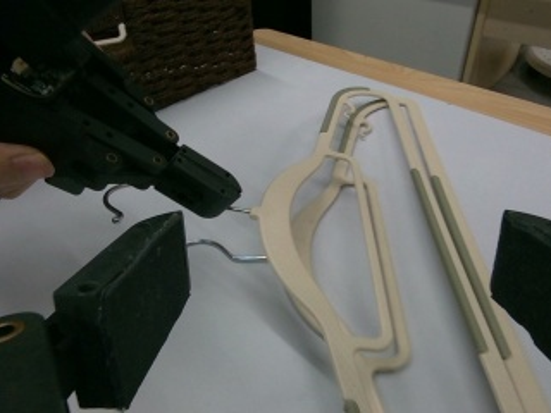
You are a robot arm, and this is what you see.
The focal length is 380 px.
Question: From this vantage point, how far off is the point at (400, 353), in mm?
Answer: 190 mm

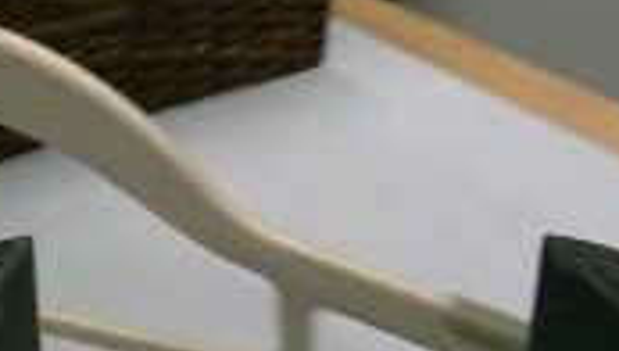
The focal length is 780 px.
Question: From this vantage point, how far off is the point at (592, 26), in mm?
Answer: 1580 mm

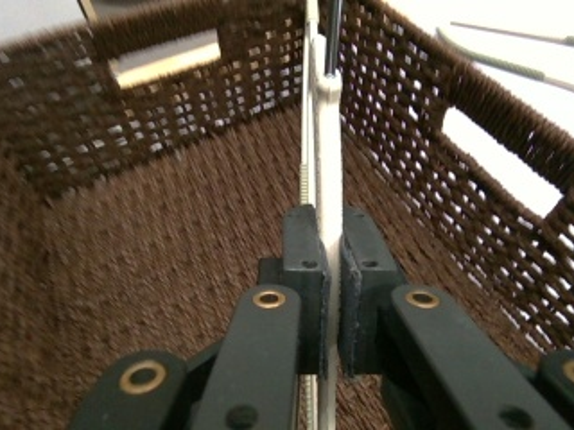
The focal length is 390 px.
Question: From this vantage point, how far off is the point at (449, 335), in mm?
Answer: 62 mm

